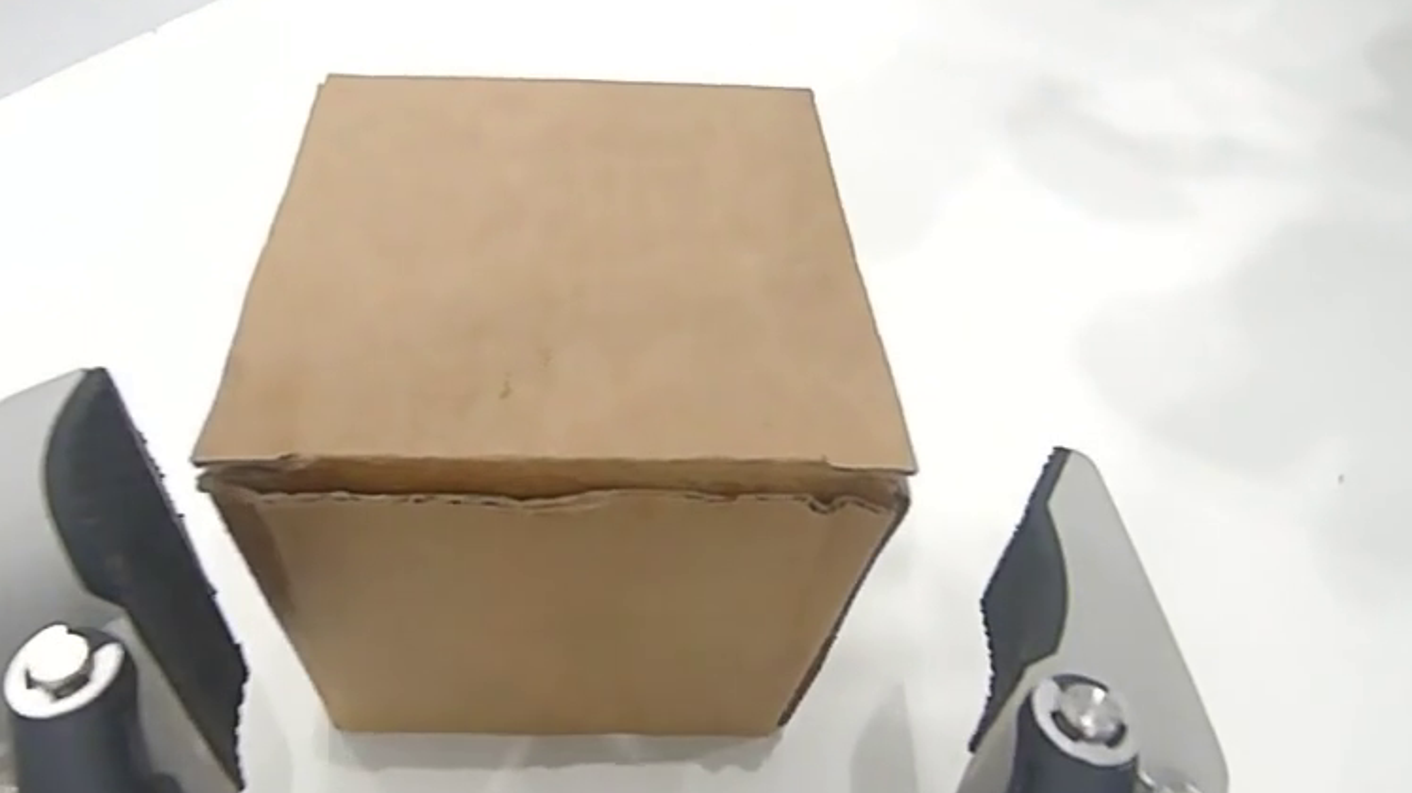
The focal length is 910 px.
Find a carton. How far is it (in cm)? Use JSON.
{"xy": [559, 408], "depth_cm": 10.6}
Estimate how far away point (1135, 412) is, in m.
0.213
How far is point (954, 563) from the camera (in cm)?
18.7
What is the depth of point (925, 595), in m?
0.183
